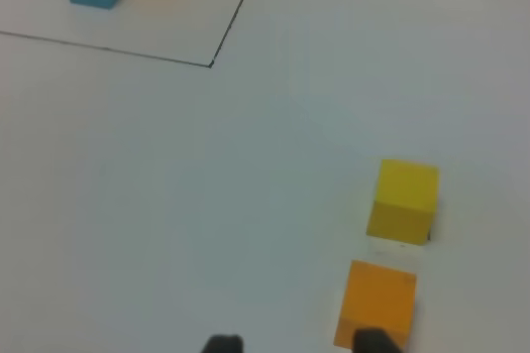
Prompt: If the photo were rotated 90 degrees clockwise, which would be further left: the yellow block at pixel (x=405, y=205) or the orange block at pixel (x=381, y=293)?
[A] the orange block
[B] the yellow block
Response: [A] the orange block

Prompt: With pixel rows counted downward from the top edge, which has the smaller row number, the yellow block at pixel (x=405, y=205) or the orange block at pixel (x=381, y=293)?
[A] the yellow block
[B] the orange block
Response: [A] the yellow block

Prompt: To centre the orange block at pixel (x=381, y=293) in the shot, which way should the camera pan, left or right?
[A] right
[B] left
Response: [A] right

